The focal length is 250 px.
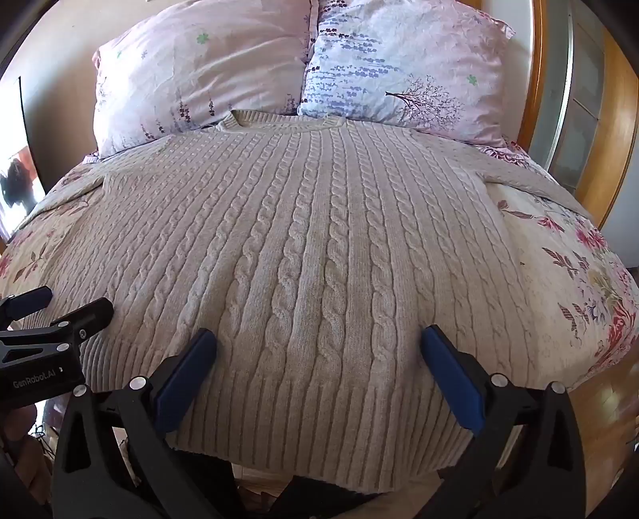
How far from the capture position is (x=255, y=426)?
7.8 cm

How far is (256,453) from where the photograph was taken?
0.07 m

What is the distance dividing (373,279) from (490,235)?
4.29 inches

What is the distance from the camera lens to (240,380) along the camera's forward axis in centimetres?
9.2

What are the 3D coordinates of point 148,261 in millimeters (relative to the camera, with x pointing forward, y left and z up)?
(139, 117, -1)

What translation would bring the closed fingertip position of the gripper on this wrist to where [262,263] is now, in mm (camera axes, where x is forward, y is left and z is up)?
(6, 33, 34)

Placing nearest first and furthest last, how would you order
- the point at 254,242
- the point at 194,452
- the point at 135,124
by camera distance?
the point at 194,452
the point at 254,242
the point at 135,124

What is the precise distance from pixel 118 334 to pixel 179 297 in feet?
0.15

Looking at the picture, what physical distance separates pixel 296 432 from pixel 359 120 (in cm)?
44.1

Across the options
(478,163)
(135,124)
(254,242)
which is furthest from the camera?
(135,124)

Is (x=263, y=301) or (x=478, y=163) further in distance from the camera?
(x=478, y=163)

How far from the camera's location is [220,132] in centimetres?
35.6

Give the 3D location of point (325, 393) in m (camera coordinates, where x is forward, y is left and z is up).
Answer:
(0.088, -0.002, -0.054)

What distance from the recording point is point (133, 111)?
0.32 metres

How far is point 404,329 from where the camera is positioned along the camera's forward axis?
0.11 meters

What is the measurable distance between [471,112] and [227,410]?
1.637ft

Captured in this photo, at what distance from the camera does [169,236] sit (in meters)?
0.16

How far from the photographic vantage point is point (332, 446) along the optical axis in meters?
0.07

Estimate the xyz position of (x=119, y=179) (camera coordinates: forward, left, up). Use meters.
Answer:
(0.239, 0.270, 0.108)

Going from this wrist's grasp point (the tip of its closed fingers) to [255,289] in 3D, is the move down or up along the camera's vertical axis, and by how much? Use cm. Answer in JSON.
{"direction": "up", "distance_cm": 2.1}

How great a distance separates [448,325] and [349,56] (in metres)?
0.43

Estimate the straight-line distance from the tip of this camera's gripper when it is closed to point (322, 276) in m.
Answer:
0.03

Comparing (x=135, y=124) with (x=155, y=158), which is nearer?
(x=155, y=158)

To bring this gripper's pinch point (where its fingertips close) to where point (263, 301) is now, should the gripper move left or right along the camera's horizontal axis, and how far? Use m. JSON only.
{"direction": "left", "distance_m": 0.028}

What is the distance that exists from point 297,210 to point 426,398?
141 millimetres

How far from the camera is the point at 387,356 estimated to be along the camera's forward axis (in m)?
0.10

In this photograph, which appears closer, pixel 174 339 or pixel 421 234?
pixel 174 339
